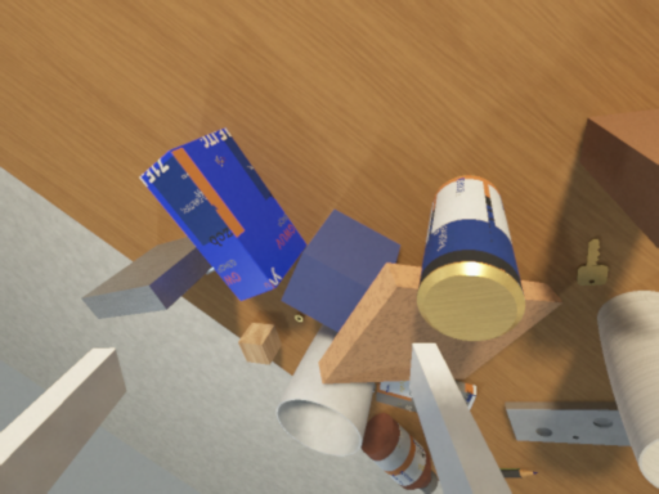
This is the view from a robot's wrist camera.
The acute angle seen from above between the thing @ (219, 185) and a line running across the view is 56 degrees.
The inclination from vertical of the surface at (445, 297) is 90 degrees.
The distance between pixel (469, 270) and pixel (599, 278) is 190 mm.
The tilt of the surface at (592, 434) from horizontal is 0 degrees.
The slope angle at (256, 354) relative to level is 1 degree.
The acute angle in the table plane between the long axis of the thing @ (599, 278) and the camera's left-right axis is 73 degrees.
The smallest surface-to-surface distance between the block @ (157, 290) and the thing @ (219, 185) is 42 mm.
